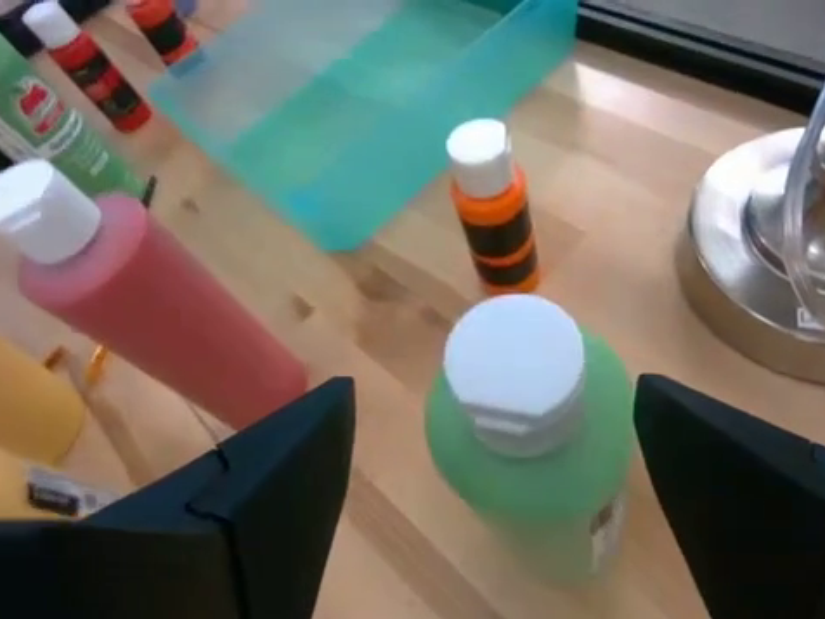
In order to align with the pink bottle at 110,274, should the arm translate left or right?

left

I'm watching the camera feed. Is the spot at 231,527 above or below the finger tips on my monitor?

below

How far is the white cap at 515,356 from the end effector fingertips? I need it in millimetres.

9 mm

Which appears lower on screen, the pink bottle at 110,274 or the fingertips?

the fingertips

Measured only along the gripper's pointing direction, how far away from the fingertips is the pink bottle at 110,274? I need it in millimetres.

82 mm

